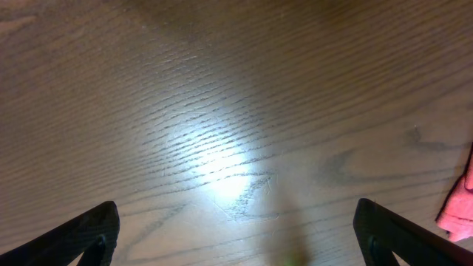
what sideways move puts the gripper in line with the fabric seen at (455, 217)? 223 millimetres to the right
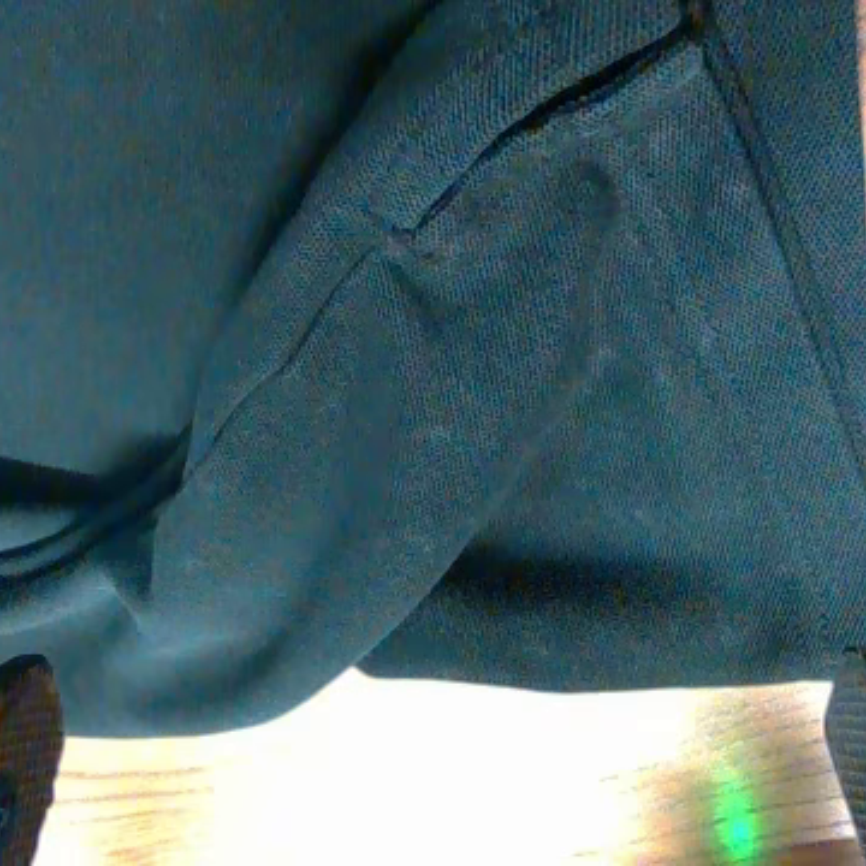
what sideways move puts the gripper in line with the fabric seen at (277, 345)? 30 millimetres to the left
